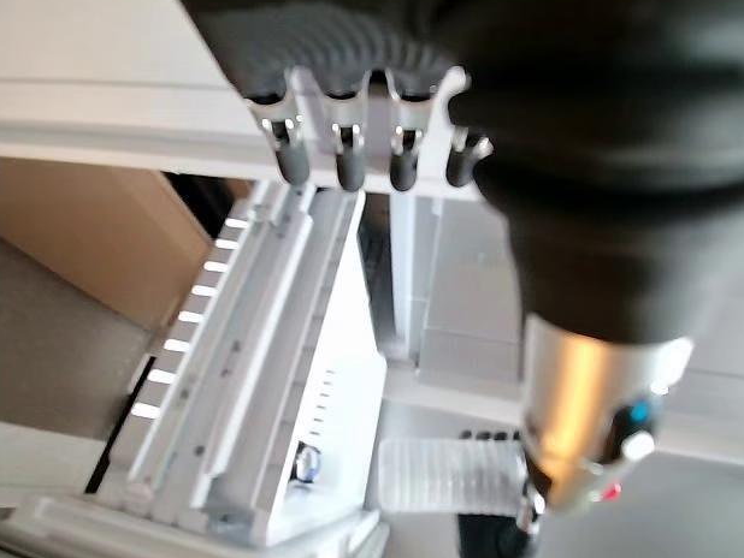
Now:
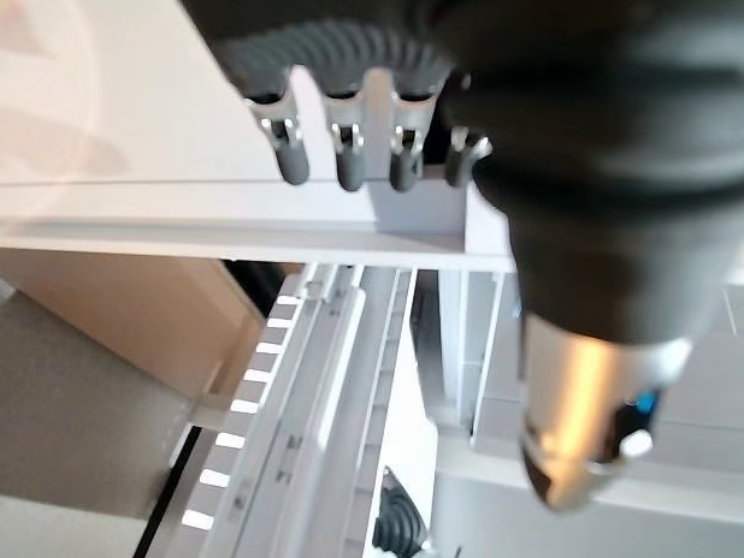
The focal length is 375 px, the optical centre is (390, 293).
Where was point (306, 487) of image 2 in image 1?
[246, 381]
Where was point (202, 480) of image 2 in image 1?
[151, 378]
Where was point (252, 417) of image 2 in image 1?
[197, 326]
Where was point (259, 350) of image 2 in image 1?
[206, 268]
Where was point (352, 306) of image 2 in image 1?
[299, 230]
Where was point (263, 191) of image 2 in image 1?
[206, 104]
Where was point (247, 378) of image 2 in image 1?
[194, 292]
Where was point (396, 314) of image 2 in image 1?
[340, 239]
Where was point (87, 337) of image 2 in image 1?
[32, 259]
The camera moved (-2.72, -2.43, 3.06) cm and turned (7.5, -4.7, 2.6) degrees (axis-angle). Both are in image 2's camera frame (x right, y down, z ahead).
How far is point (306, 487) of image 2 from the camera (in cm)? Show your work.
Same point in image 1: (246, 381)
Lens distortion: small
Without the rotation = (246, 381) rotated by (-7.5, 4.7, -2.6) degrees = (280, 437)
Shift in y = 437 - 487 = -50 px
Pixels from centre = 437 - 293 = 144 px
Depth = (focal length × move down - pixels from centre × move ahead) / shift = (375 × (-2.43) - 144 × 3.06) / (-50) = (-911.25 - 440.64) / (-50) = -1351.89 / (-50) = 27.0 cm
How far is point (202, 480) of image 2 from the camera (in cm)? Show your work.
Same point in image 1: (151, 378)
Lens distortion: small
Without the rotation = (151, 378) rotated by (-7.5, 4.7, -2.6) degrees = (189, 436)
Shift in y = 436 - 480 = -44 px
Pixels from centre = 436 - 293 = 143 px
Depth = (focal length × move down - pixels from centre × move ahead) / shift = (375 × (-2.43) - 143 × 3.06) / (-44) = (-911.25 - 437.58) / (-44) = -1348.83 / (-44) = 30.7 cm
